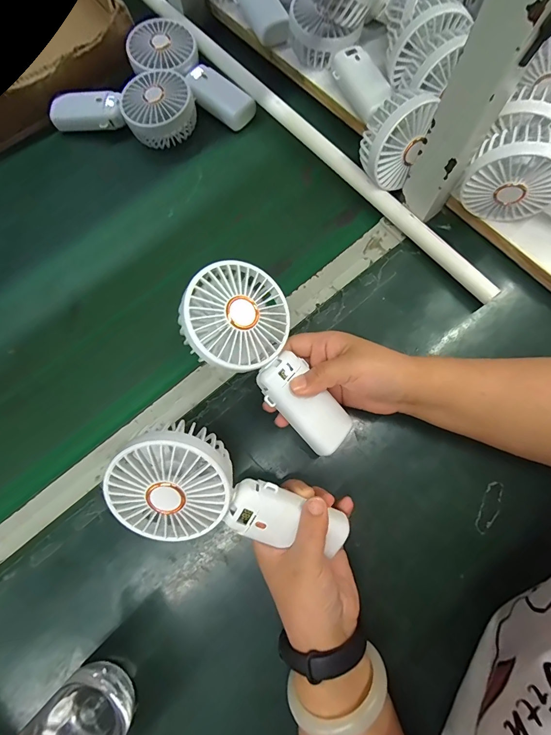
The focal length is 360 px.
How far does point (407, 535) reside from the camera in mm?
338

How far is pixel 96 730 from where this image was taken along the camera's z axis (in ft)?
0.914

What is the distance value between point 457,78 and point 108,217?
39.4 cm

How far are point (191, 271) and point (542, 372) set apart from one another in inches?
14.86

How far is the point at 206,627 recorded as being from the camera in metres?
0.322

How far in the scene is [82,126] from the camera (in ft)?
1.498

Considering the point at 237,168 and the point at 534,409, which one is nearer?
the point at 534,409

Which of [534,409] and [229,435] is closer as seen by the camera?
[534,409]

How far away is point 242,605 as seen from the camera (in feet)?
1.054

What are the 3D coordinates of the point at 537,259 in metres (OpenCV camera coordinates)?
(0.276, -0.113, 0.379)

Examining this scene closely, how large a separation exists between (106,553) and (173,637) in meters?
0.095

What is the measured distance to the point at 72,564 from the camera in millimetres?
325

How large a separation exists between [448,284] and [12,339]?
48.9cm

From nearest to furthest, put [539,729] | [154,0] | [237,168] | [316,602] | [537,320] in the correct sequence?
[539,729], [316,602], [537,320], [237,168], [154,0]

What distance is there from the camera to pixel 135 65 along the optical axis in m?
0.454

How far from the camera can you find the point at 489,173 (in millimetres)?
336

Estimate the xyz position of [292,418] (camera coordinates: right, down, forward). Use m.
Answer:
(0.015, 0.044, 0.306)

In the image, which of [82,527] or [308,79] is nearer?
[82,527]

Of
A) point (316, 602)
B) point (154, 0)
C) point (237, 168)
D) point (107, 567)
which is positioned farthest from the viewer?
point (154, 0)

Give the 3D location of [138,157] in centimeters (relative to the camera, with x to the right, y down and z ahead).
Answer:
(-17.6, -27.1, 46.3)

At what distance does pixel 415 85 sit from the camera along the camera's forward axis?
36.6 centimetres

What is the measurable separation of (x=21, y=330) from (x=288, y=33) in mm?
475

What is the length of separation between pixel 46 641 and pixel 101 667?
0.058m
